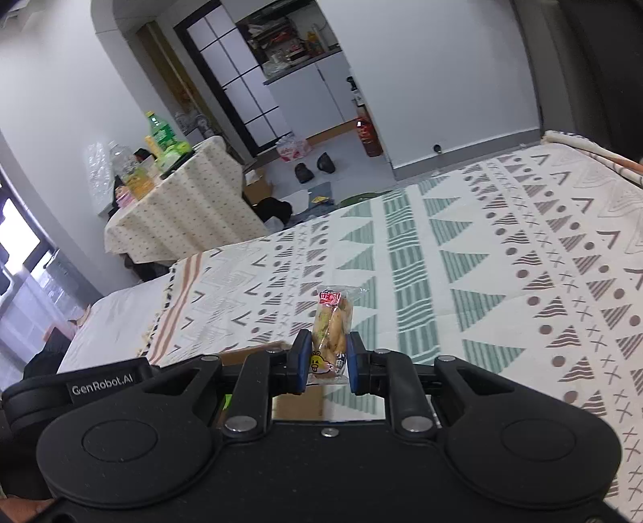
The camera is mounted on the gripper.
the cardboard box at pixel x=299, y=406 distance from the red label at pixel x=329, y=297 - 192 mm
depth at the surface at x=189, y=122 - 2694 mm
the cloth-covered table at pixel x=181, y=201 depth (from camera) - 864 mm
